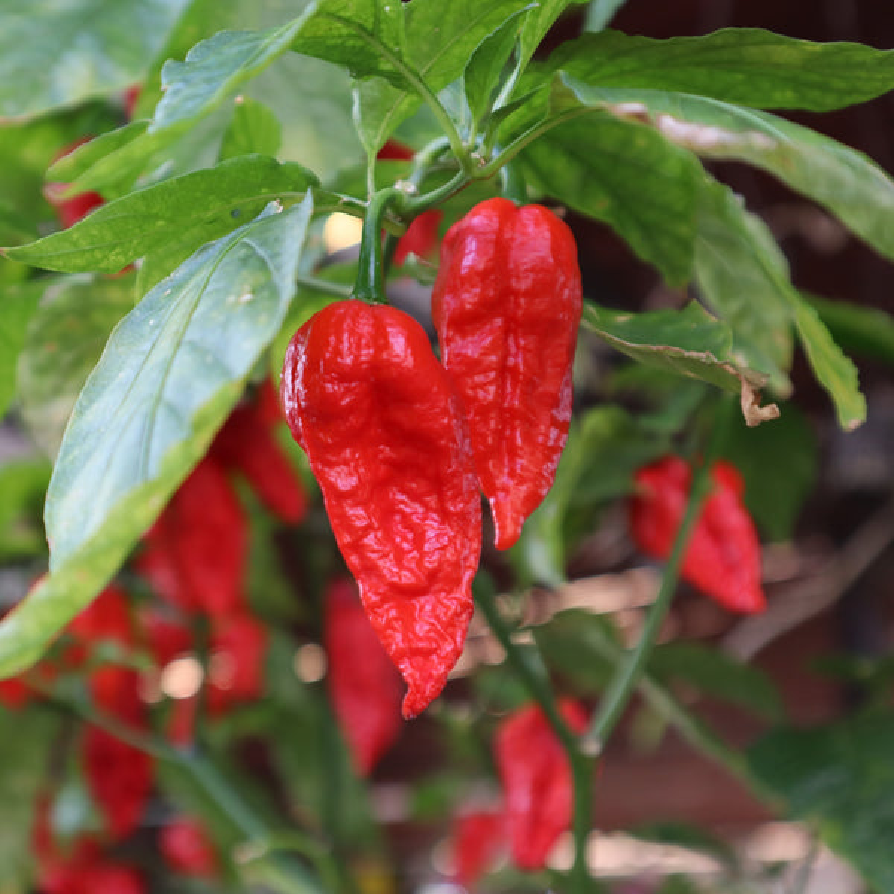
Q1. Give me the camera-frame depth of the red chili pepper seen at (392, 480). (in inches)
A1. 9 inches

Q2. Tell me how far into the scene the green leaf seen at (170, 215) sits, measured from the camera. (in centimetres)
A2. 23 centimetres

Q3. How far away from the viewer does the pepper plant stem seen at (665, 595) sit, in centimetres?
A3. 37 centimetres

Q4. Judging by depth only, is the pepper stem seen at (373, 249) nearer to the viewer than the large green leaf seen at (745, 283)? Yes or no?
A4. Yes

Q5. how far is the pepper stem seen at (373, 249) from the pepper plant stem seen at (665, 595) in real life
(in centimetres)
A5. 16 centimetres

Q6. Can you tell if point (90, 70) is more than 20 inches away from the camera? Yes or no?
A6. No

